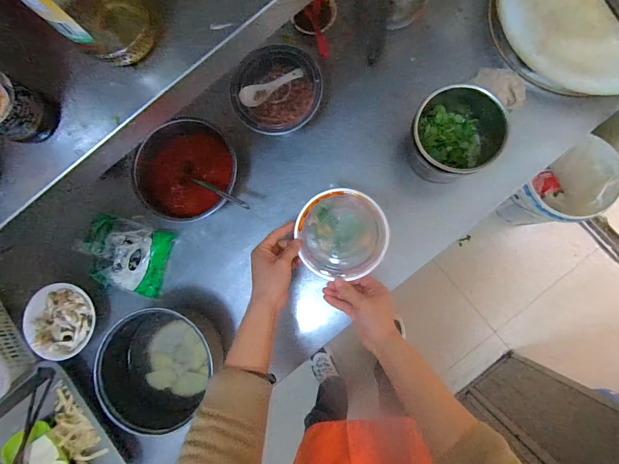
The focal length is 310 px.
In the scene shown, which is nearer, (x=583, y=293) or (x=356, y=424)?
(x=356, y=424)

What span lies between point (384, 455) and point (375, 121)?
0.738 metres

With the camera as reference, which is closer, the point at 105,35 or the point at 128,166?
the point at 105,35

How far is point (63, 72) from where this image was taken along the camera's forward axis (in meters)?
0.268

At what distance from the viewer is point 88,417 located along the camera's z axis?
1.984 ft

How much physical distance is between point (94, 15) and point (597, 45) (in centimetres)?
77.2

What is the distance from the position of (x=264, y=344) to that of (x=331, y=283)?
0.148 metres

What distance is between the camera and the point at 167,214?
0.638 meters

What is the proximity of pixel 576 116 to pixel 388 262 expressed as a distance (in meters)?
0.475

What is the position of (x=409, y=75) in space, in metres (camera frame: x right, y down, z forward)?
(0.206, -0.323, 0.646)

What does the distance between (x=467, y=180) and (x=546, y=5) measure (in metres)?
0.344

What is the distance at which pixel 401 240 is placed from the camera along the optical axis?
2.104 feet

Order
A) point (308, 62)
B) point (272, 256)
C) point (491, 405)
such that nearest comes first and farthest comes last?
point (272, 256)
point (308, 62)
point (491, 405)

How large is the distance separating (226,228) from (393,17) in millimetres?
538

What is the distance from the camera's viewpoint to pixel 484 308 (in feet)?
4.471

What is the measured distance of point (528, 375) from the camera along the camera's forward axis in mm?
1102

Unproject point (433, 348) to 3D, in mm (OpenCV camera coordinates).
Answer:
(537, 503, 1356)

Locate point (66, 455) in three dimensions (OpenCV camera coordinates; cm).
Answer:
(-46.8, 43.2, 60.3)

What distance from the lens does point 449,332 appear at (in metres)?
1.350

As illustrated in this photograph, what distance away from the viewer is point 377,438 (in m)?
0.768

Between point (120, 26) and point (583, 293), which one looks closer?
point (120, 26)

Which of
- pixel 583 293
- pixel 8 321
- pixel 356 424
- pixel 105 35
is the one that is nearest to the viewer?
pixel 105 35

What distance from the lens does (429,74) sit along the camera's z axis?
0.647m
